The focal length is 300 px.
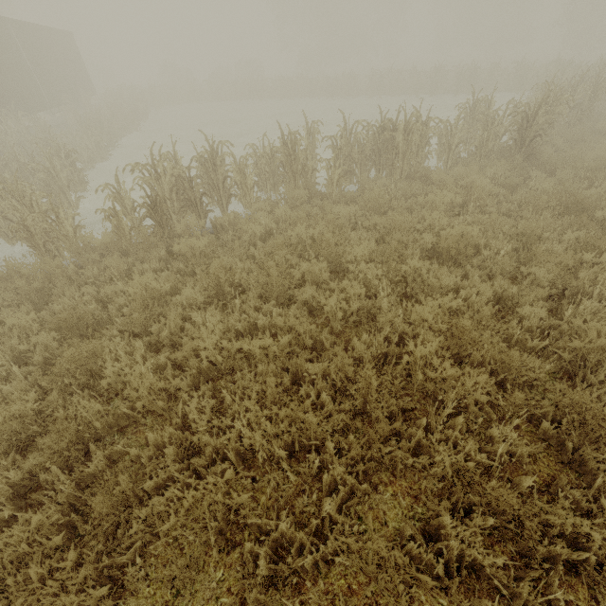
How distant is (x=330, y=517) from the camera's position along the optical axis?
260 cm

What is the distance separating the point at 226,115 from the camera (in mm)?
24688

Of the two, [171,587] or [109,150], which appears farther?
[109,150]

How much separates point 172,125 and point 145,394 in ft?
83.9

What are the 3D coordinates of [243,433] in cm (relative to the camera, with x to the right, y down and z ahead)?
(-57, 125, 290)

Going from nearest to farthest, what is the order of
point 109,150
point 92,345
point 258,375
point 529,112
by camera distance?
point 258,375
point 92,345
point 529,112
point 109,150

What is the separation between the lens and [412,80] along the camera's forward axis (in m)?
23.0

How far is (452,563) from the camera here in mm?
2232

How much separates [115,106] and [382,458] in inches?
1005

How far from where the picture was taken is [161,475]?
9.34 ft

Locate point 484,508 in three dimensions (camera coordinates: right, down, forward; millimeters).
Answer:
(1440, 1635, 2406)

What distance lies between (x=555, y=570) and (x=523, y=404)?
132 cm

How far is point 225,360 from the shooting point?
154 inches

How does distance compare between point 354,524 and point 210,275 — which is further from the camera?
point 210,275

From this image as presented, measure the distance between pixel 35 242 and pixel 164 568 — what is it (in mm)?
6287

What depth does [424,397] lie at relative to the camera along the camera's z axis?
3543mm

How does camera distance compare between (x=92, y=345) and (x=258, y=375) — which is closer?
(x=258, y=375)

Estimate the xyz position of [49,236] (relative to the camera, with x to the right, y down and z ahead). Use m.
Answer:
(-5.45, -1.44, 6.52)

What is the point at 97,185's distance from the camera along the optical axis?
1246cm

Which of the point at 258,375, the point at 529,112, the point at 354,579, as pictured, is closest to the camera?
the point at 354,579

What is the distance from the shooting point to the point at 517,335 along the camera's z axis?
382 cm
